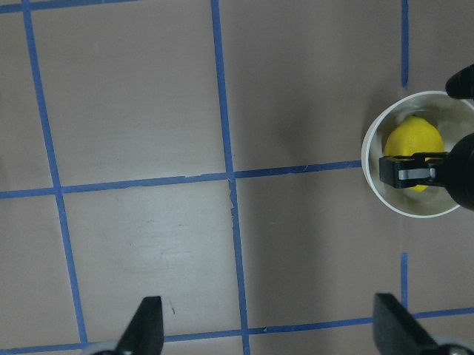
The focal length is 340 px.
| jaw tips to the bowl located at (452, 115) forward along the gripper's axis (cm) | 27.6 |
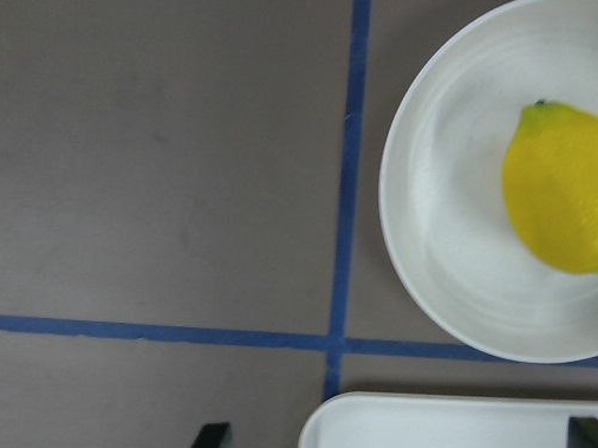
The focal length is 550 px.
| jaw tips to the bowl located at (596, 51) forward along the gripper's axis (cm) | 15.6 |
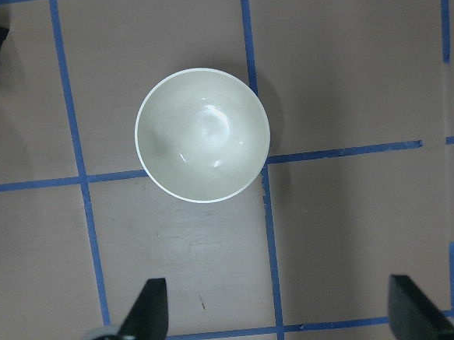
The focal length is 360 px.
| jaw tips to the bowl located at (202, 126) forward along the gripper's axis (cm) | 32.0 |
